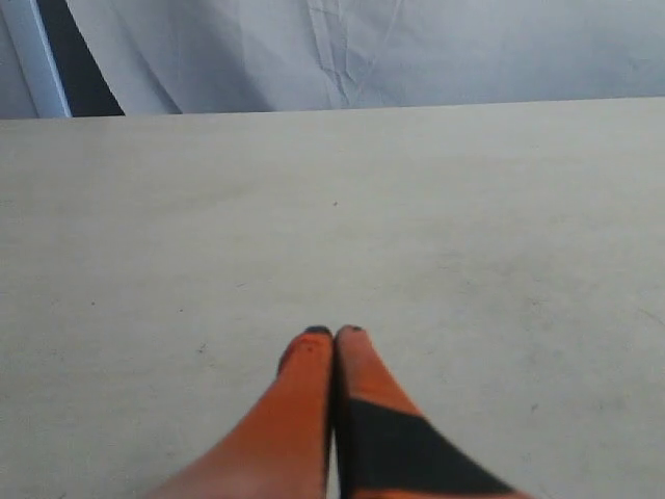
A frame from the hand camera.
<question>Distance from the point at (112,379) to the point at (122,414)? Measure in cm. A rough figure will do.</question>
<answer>3cm</answer>
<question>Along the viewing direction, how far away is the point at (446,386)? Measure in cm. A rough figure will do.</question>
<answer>31cm</answer>
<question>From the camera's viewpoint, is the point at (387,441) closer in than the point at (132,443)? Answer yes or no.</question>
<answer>yes</answer>
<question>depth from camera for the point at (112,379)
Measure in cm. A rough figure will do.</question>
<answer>31cm</answer>
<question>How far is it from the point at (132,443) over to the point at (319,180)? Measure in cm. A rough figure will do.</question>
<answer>30cm</answer>
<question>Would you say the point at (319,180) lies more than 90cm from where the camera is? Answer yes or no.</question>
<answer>no</answer>
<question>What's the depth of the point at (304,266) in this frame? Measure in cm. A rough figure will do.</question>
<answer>40cm</answer>
